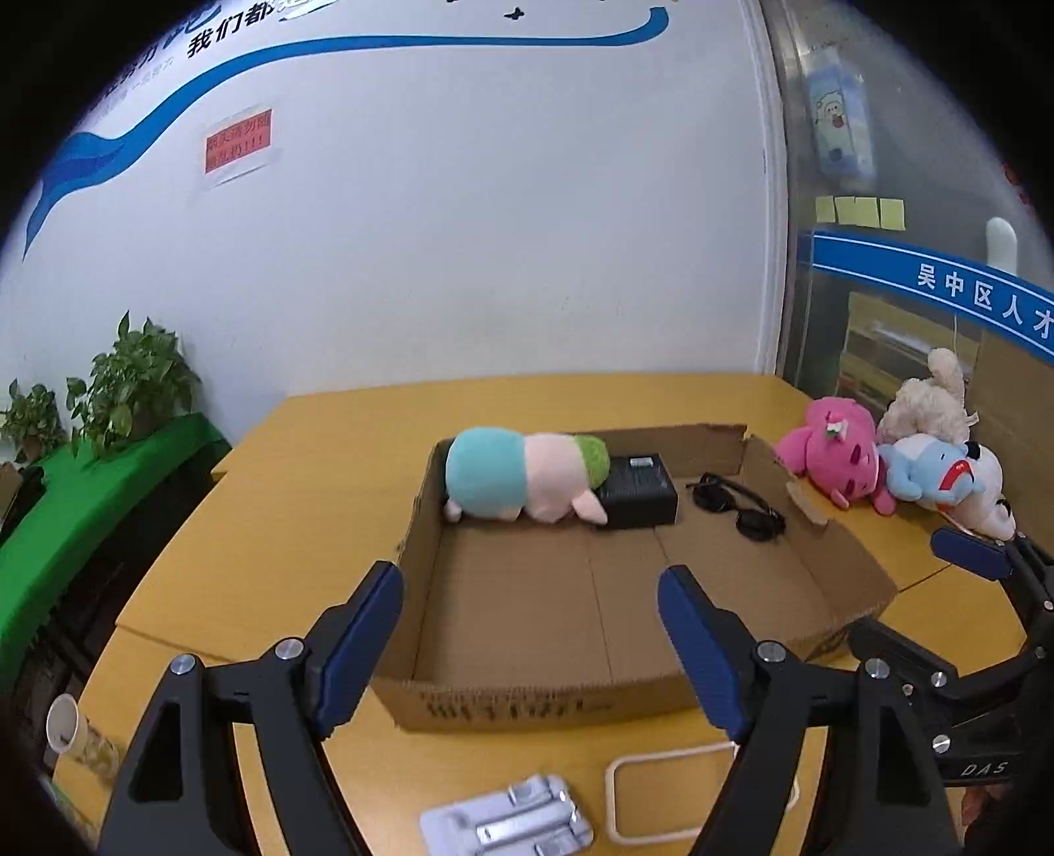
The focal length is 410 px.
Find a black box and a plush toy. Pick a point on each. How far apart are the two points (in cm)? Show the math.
Black box: at (638, 494), depth ≈ 44.7 cm
Plush toy: at (499, 473), depth ≈ 43.0 cm
Difference across the image ≈ 15.8 cm
Depth difference = 44.7 − 43.0 = 1.7 cm
Distance = √(difference across the image² + depth difference²) = √(15.8² + 1.7²) = 15.9 cm
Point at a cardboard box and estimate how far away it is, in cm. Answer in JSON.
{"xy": [525, 625], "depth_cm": 34.9}
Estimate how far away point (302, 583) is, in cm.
39.1
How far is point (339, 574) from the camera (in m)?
0.408
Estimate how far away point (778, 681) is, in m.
0.063
